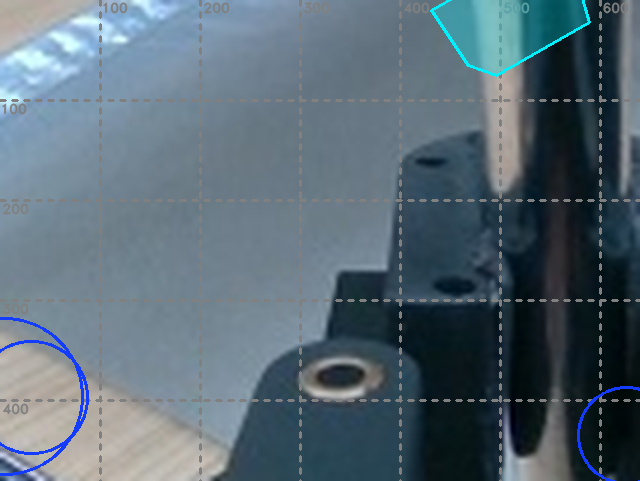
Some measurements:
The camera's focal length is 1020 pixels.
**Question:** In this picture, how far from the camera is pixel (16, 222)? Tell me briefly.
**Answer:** I'd say 11 inches.

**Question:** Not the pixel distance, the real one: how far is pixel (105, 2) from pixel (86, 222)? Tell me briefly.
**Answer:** 6 inches

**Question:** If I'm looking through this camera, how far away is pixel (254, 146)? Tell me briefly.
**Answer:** Estimated at 12 inches.

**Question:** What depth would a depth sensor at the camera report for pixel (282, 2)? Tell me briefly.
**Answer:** Pixel (282, 2) sits about 15 inches away.

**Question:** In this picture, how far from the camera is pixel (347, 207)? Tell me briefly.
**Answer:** It's about 10 inches away.

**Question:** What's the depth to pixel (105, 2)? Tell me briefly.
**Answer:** 15 inches, roughly.

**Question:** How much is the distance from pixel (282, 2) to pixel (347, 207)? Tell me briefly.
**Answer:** Close to 5 inches.

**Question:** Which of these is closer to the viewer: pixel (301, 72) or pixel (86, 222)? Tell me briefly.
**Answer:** That's pixel (86, 222).

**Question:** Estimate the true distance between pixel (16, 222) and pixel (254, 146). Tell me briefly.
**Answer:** The distance is about 3 inches.

